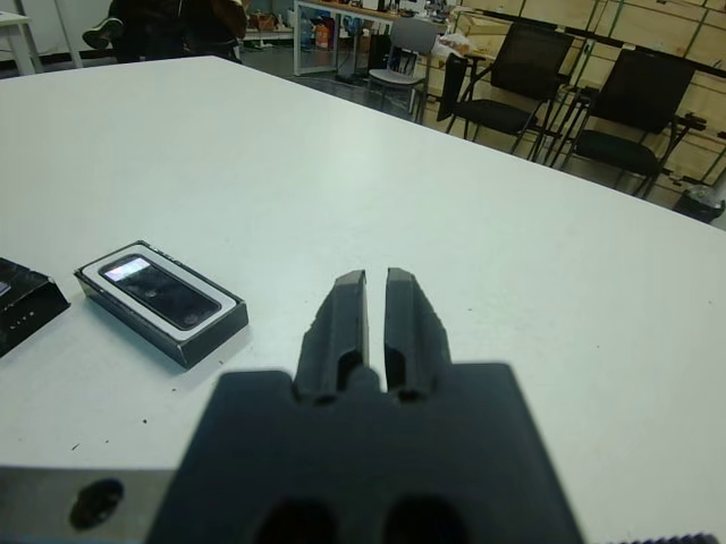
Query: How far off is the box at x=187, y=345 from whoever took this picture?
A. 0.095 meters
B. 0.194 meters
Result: B
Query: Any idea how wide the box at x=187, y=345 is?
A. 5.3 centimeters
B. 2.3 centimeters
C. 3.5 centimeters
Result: A
